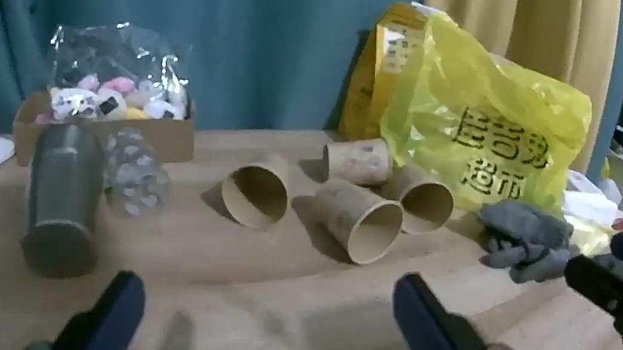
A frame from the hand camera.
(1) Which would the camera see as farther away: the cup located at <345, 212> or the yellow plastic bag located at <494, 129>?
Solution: yellow plastic bag
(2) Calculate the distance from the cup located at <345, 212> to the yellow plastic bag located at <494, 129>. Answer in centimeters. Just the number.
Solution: 28.3
